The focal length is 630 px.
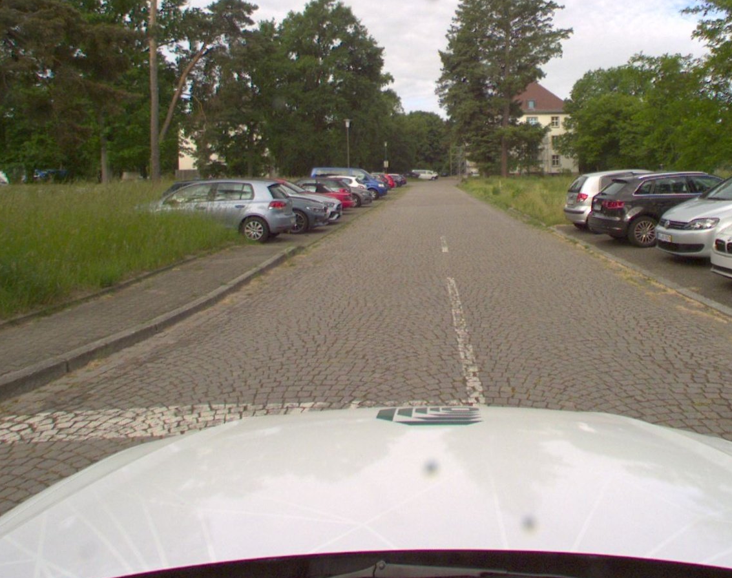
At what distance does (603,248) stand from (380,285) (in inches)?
231

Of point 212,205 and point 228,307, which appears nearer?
point 228,307

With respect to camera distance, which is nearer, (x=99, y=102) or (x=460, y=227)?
(x=99, y=102)

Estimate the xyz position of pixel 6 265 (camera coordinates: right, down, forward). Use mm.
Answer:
(-4006, -311, 7489)

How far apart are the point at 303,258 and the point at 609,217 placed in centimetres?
614

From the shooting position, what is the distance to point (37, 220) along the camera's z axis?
898cm

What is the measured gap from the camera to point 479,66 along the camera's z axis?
72997mm

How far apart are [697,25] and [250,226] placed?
13.4 metres

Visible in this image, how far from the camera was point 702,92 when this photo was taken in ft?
55.3

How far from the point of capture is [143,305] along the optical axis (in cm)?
786

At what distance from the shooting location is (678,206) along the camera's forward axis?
33.4 ft

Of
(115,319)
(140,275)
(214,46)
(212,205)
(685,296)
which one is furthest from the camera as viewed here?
(214,46)

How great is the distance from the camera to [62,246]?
8.72m

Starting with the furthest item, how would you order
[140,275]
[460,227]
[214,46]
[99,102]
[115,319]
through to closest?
[214,46], [460,227], [99,102], [140,275], [115,319]

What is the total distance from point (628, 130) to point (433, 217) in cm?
6138

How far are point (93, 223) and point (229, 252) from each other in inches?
137

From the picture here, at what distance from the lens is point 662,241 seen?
32.2ft

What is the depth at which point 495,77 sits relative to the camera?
69.9m

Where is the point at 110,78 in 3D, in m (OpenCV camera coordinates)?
(-6.45, -5.29, 15.79)

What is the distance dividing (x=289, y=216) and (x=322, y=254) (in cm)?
263

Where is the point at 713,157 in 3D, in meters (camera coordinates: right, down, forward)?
(8.92, -3.27, 15.05)

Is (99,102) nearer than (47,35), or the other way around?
(47,35)

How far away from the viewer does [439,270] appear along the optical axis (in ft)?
32.8
